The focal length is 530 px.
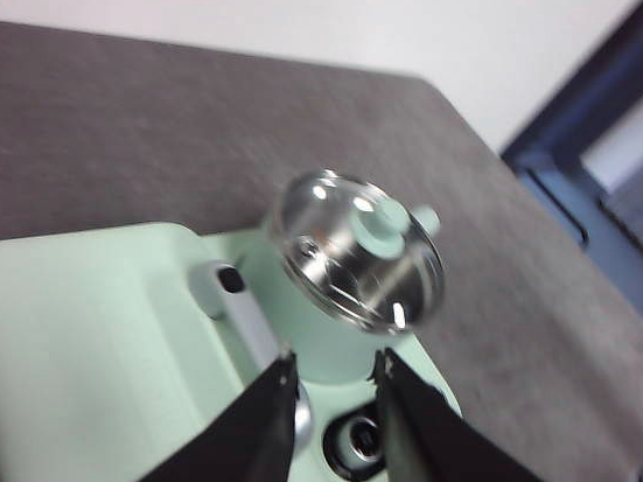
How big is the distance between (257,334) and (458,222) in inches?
21.11

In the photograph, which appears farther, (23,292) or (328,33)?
(328,33)

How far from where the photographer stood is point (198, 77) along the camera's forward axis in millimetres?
730

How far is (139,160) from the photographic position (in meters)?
0.574

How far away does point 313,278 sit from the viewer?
1.221ft

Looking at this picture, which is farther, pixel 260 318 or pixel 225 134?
pixel 225 134

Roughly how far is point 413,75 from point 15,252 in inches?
36.51

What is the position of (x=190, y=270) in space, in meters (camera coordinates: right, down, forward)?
(-0.097, 0.022, 0.397)

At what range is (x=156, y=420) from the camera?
0.315m

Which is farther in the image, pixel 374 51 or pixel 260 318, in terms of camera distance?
pixel 374 51

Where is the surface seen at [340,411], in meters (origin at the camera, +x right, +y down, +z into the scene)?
(0.015, 0.134, 0.416)

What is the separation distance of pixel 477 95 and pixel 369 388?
1038 millimetres

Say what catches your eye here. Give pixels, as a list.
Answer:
- steamer (354, 263)

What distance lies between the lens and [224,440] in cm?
8.3

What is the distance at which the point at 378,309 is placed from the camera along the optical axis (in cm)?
39.1

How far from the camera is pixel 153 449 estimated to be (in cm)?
30.4

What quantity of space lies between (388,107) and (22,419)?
31.44 inches

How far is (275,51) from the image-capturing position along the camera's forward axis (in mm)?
864
